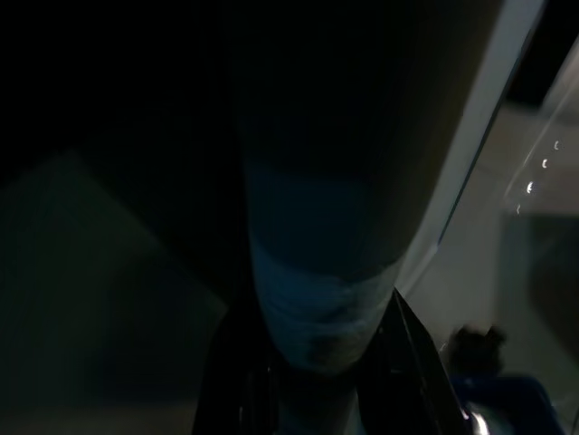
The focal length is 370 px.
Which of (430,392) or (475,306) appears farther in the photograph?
(475,306)

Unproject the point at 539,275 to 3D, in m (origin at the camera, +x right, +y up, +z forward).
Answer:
(0.560, -0.132, 0.831)

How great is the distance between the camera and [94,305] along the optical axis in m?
0.901

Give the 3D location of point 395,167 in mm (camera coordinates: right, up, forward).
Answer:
(14, 7, 49)

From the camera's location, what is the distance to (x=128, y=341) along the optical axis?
843mm

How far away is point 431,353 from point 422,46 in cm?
5.5

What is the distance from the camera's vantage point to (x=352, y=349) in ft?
0.215

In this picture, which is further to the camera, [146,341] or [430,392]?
[146,341]

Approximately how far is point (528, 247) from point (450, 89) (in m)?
0.993

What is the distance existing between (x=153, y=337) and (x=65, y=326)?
0.235 metres

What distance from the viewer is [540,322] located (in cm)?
77.4

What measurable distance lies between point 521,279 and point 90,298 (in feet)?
3.387

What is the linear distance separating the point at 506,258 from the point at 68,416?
1.049 m

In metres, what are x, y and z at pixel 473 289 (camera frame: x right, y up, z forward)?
(0.407, -0.164, 0.829)

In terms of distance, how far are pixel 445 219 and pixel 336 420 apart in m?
0.750

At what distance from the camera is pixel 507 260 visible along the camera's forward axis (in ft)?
2.819

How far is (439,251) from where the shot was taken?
892 millimetres

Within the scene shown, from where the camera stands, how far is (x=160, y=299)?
88.5 cm

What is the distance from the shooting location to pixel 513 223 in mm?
913

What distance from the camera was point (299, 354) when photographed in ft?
0.211

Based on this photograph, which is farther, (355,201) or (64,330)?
(64,330)
